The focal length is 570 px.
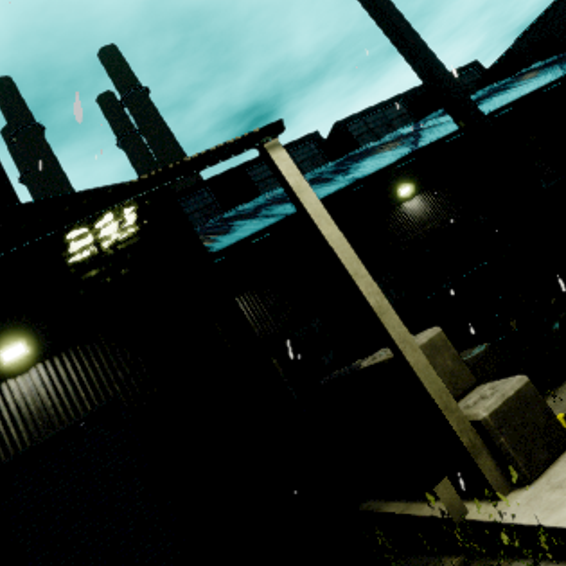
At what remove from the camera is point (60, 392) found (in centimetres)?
1208

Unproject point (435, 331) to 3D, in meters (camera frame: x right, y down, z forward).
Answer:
(2.25, 0.62, 9.04)

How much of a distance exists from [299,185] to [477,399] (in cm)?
372

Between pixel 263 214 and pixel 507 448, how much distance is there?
413 inches

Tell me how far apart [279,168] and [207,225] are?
11.7 m

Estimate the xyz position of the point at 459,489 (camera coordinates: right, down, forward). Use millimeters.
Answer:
(2435, 2777, 8937)

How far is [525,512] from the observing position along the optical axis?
712 centimetres

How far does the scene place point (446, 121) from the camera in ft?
67.8

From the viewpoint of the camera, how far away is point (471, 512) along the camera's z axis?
798 centimetres

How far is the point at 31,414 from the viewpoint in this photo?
1181 cm

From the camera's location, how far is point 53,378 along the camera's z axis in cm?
1212

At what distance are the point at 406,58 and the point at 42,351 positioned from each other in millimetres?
9967

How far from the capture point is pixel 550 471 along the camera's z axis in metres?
7.68

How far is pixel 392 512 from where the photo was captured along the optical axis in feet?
31.9

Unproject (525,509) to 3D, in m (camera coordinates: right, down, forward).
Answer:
(2.68, 2.43, 7.20)

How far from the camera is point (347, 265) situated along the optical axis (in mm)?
8078
